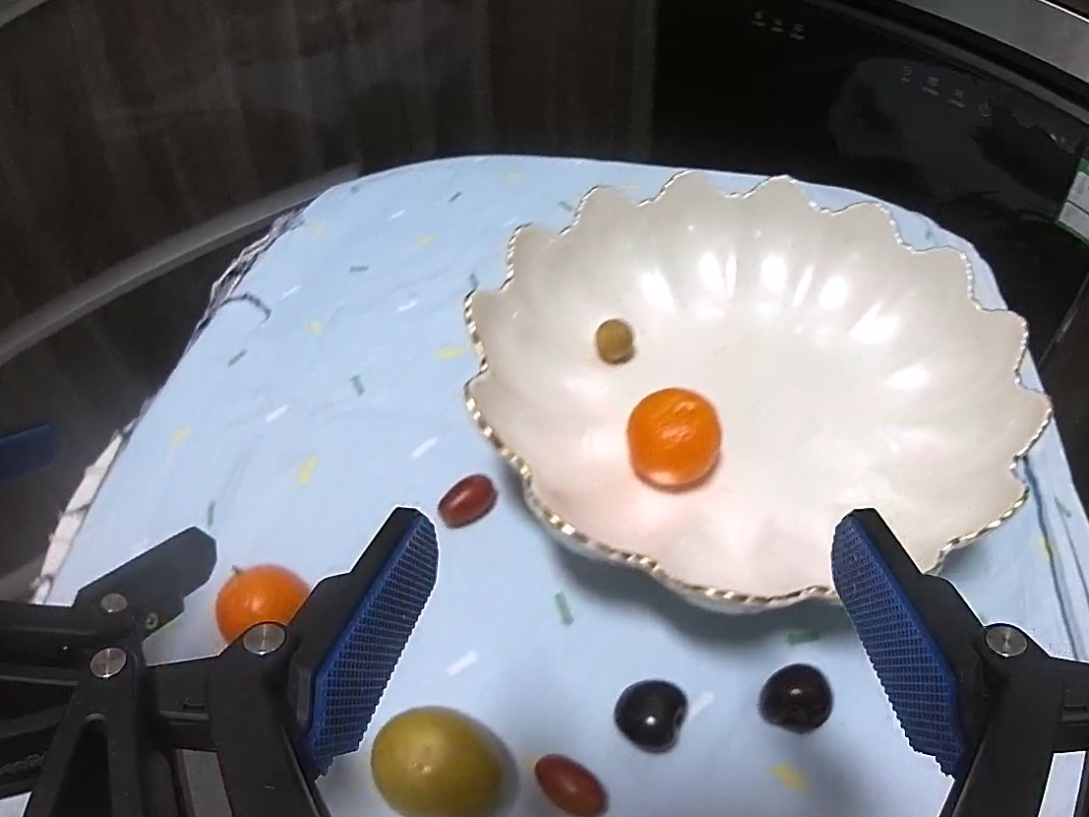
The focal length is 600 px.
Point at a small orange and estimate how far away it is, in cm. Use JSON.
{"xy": [672, 429], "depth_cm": 26.1}
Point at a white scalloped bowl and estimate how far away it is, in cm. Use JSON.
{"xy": [847, 357], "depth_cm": 33.9}
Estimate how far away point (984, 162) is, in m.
0.442
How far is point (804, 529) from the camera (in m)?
0.257
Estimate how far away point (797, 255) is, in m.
0.369
